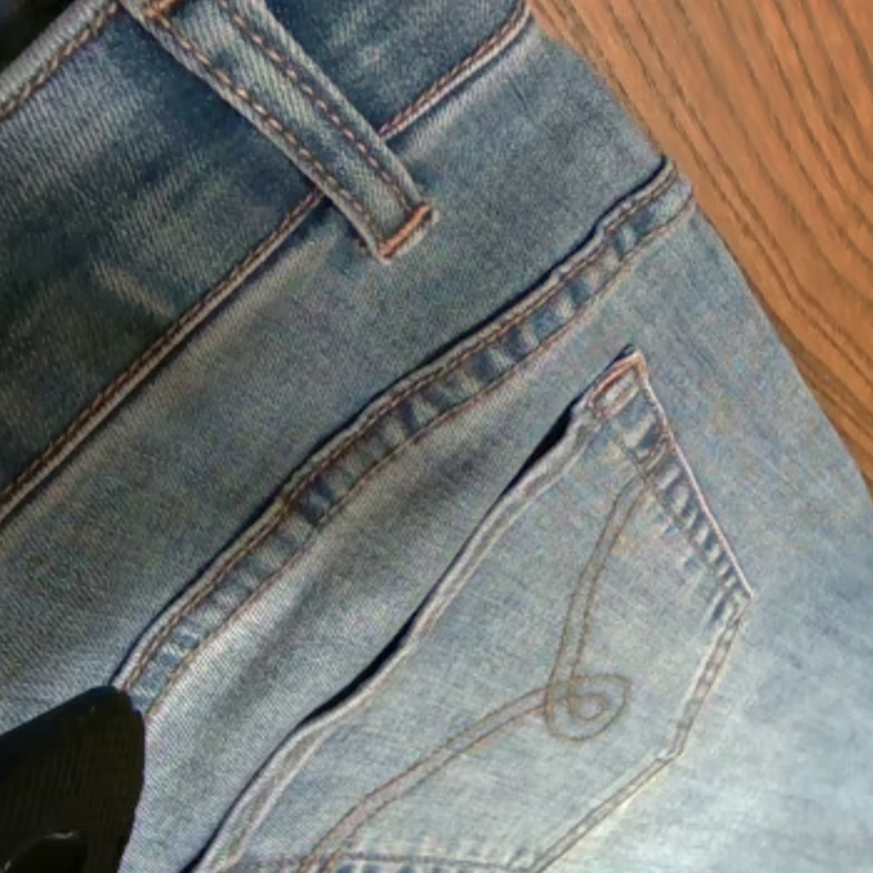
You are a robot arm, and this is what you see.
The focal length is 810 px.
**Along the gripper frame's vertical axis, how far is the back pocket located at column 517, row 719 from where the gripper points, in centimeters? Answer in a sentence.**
The up/down offset of the back pocket located at column 517, row 719 from the tool axis, in the gripper frame, is 9 cm down.

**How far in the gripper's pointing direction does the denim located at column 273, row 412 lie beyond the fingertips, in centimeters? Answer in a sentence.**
Along the gripper's pointing direction, the denim located at column 273, row 412 lies ahead of the fingertips by 7 cm.

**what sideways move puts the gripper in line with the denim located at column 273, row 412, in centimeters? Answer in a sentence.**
To line the gripper up with the denim located at column 273, row 412, it needs to move 5 cm left.

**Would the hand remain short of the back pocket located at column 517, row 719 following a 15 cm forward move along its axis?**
no

